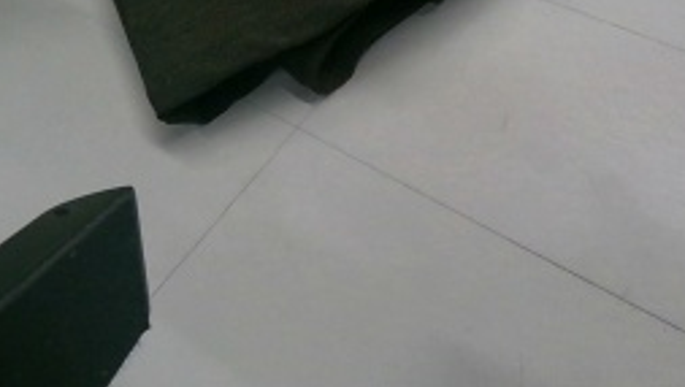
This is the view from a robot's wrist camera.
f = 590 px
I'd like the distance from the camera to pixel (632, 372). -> 5.6 in
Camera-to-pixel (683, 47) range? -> 7.5 in
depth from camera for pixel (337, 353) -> 6.1 in
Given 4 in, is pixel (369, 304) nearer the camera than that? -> No
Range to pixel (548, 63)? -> 7.6 in
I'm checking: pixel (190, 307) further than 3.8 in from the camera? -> Yes
